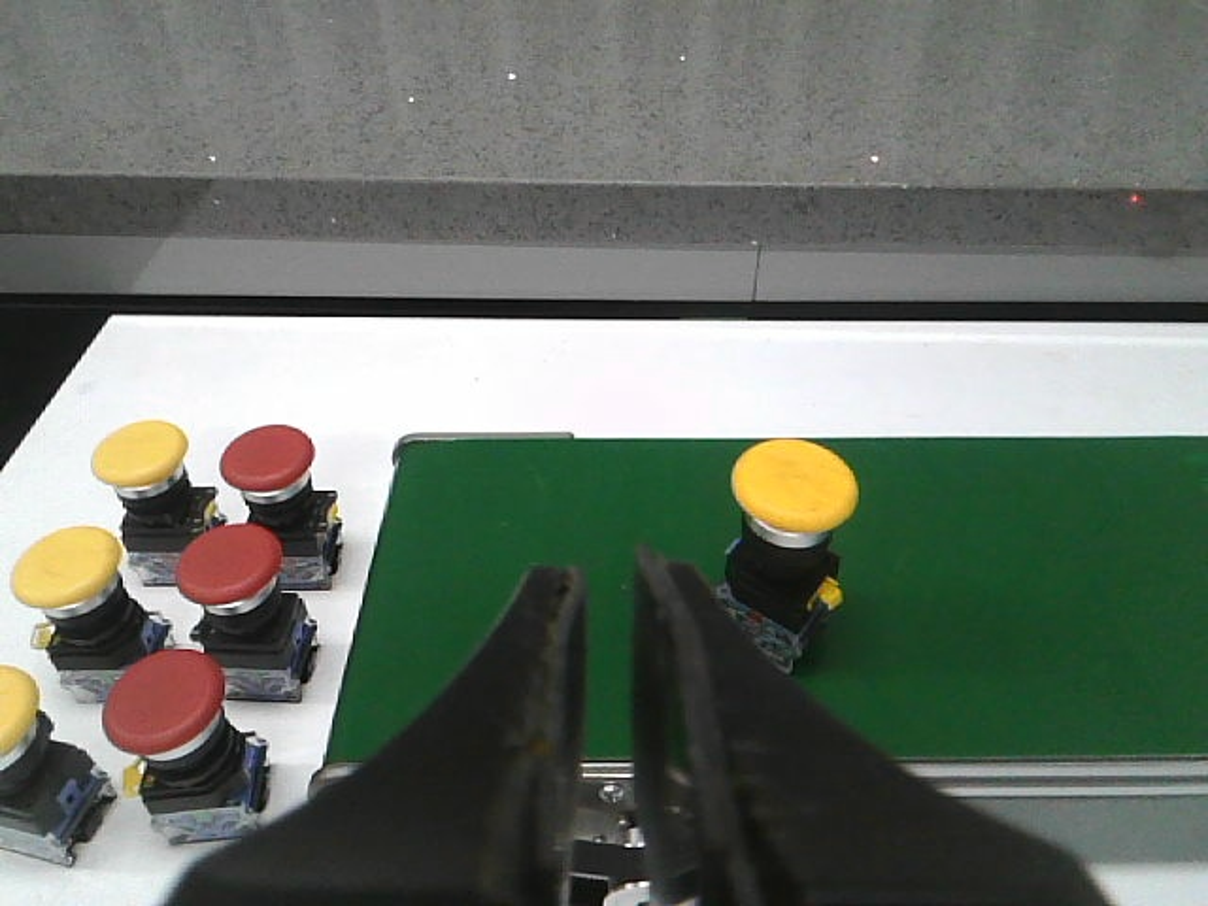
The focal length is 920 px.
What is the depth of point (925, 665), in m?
0.32
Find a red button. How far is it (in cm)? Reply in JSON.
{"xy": [165, 699], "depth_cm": 30.7}
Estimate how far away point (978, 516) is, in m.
0.37
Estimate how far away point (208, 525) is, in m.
0.42
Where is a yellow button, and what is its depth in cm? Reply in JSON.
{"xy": [795, 486], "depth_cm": 27.9}
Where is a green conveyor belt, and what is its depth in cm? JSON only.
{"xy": [1022, 618], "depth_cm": 33.4}
